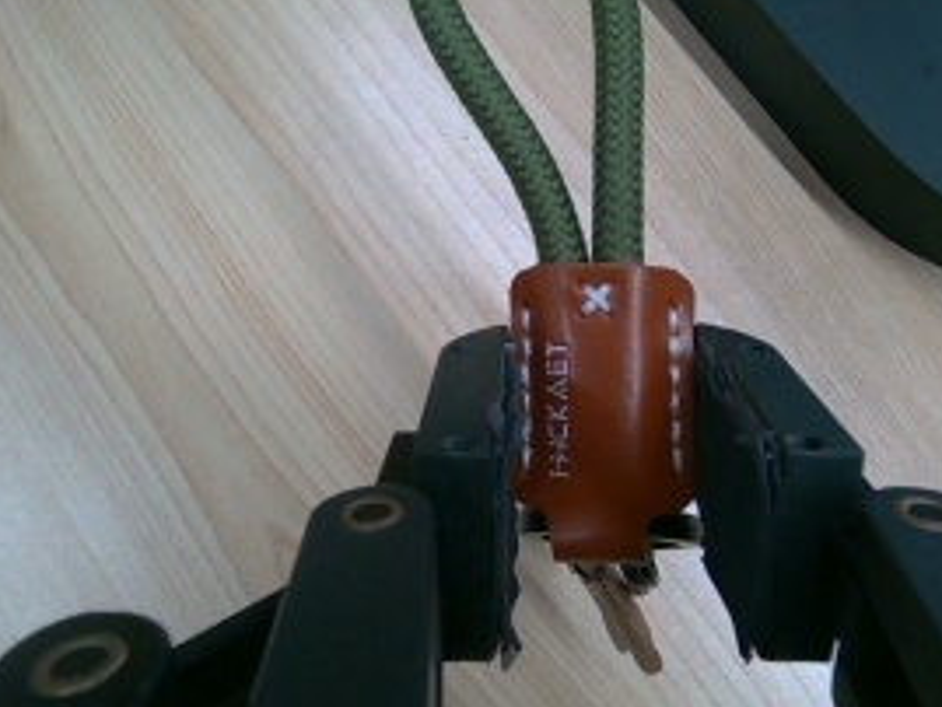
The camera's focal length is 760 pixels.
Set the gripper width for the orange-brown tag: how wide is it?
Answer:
2.1 cm
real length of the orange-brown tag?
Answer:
3.6 cm
